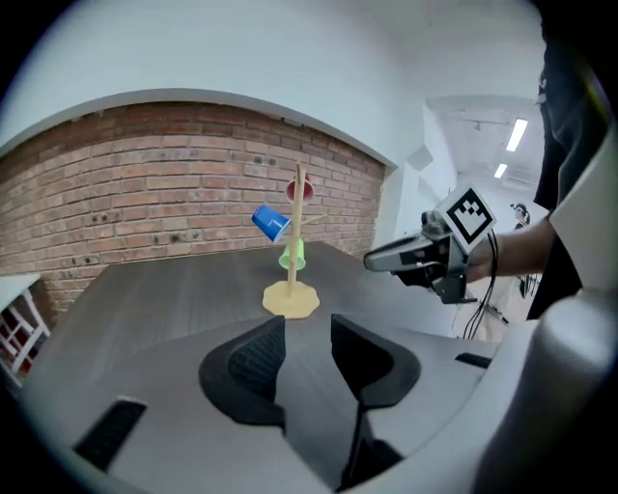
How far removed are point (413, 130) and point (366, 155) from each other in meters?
0.526

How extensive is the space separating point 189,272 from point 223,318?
292 millimetres

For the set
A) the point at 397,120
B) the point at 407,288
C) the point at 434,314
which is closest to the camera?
the point at 434,314

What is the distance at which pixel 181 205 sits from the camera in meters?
0.502

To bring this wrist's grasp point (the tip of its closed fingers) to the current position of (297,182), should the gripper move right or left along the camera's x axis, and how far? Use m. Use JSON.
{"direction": "left", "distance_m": 0.029}

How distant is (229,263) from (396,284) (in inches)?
27.11

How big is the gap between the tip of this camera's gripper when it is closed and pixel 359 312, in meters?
0.326

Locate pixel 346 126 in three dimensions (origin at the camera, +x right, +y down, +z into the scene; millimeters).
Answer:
(219, -663, 683)

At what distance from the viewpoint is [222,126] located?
1.611ft

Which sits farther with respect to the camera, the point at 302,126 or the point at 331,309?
the point at 302,126

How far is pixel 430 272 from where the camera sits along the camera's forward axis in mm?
164

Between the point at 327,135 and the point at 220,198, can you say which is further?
the point at 327,135

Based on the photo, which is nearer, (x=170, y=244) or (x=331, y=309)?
(x=331, y=309)

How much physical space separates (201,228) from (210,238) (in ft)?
0.210

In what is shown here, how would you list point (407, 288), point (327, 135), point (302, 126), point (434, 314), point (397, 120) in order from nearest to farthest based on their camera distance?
point (434, 314), point (407, 288), point (302, 126), point (327, 135), point (397, 120)

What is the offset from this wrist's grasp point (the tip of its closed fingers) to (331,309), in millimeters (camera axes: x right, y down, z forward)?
(59, 128, 271)

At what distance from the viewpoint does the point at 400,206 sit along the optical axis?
3.818 feet

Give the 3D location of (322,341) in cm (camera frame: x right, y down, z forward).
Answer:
(3.2, 21.0, 28.0)

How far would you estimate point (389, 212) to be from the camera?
1240 millimetres

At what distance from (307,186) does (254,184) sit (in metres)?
0.430

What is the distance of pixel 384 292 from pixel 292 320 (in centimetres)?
33.9

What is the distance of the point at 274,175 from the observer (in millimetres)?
699

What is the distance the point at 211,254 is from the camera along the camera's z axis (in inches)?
24.60

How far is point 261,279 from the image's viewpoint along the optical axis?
0.487 metres

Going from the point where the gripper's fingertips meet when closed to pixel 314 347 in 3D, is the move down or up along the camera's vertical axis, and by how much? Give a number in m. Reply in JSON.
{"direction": "down", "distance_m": 0.160}

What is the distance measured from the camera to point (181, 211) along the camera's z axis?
51.0 cm

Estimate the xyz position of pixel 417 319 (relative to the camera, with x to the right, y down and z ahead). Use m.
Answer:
(0.319, 0.221, 0.336)
